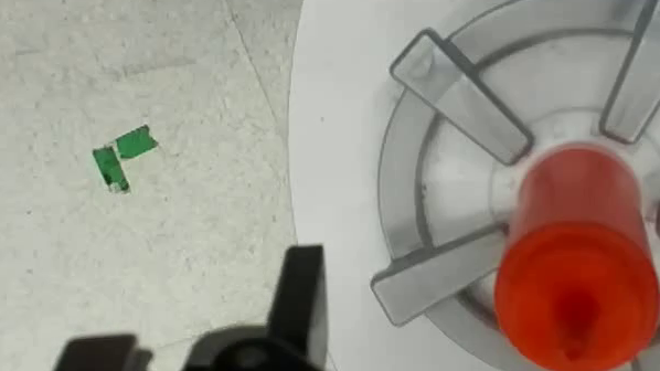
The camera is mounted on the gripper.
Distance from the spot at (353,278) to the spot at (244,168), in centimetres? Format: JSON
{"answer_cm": 52.6}
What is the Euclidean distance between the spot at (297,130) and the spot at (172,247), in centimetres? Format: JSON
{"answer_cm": 58.5}
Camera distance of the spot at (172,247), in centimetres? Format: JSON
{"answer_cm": 84.9}
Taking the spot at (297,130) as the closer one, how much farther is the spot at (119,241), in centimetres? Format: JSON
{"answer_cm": 57.5}
